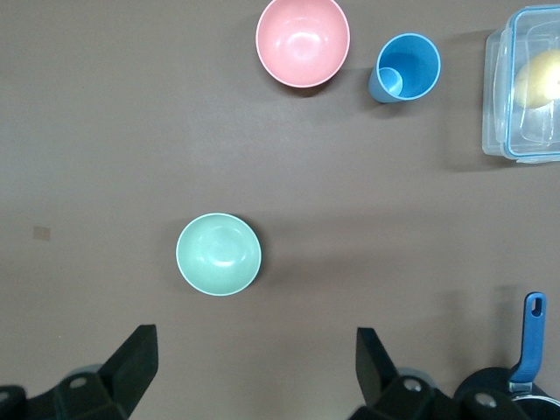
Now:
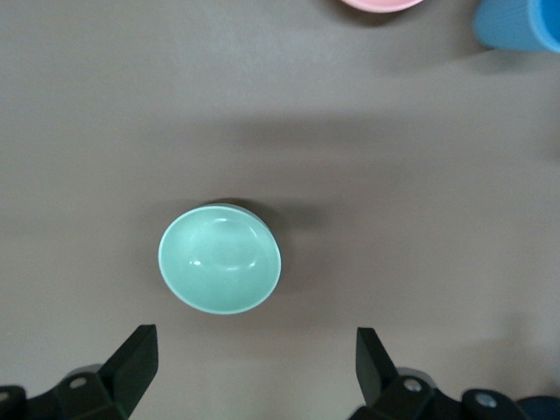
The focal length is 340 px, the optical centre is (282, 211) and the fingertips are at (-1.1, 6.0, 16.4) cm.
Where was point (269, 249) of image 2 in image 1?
[253, 245]
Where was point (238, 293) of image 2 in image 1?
[232, 280]
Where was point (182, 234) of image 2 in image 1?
[192, 236]
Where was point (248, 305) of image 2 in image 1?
[239, 288]
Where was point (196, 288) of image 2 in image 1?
[203, 277]
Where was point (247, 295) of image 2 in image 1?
[238, 280]
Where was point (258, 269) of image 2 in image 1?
[246, 261]
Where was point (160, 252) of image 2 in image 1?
[177, 250]
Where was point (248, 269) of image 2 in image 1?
[239, 261]
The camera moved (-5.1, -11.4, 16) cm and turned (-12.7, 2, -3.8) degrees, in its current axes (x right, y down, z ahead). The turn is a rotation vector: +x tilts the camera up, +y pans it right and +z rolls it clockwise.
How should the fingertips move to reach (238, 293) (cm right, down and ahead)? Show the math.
In image 1: (232, 280)
Lens distortion: small
With the camera's turn undone = (232, 280) rotated by (12.7, -2, 3.8) degrees = (219, 200)
Disparity in y = 200 - 293 = -93 px
Pixels from centre = 200 - 211 = -11 px
Depth = (focal length * move down - pixels from centre * move ahead) / disparity = (340 * (-11.4) - (-11) * 16) / (-93) = (-3876 - (-176)) / (-93) = -3700 / (-93) = 39.8 cm
Right of the camera = (x - centre x) * depth / focal length = (238 - 282) * 39.8 / 340 = -5.2 cm
Down from the camera = (y - centre y) * depth / focal length = (293 - 211) * 39.8 / 340 = 9.6 cm
From the fingertips = (right, down, depth) - fingertips = (-5.2, 9.6, 39.8) - (-1.1, 6.0, 16.4) = (-4.1, 3.6, 23.4) cm
Between the fingers? no
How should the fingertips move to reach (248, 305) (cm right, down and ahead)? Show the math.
In image 1: (239, 288)
Lens distortion: small
With the camera's turn undone = (239, 288) rotated by (12.7, -2, 3.8) degrees = (226, 208)
Disparity in y = 208 - 305 = -97 px
Pixels from centre = 208 - 211 = -3 px
Depth = (focal length * move down - pixels from centre * move ahead) / disparity = (340 * (-11.4) - (-3) * 16) / (-97) = (-3876 - (-48)) / (-97) = -3828 / (-97) = 39.5 cm
Right of the camera = (x - centre x) * depth / focal length = (248 - 282) * 39.5 / 340 = -4.0 cm
Down from the camera = (y - centre y) * depth / focal length = (305 - 211) * 39.5 / 340 = 10.9 cm
From the fingertips = (right, down, depth) - fingertips = (-4.0, 10.9, 39.5) - (-1.1, 6.0, 16.4) = (-2.9, 4.9, 23.1) cm
Between the fingers? no
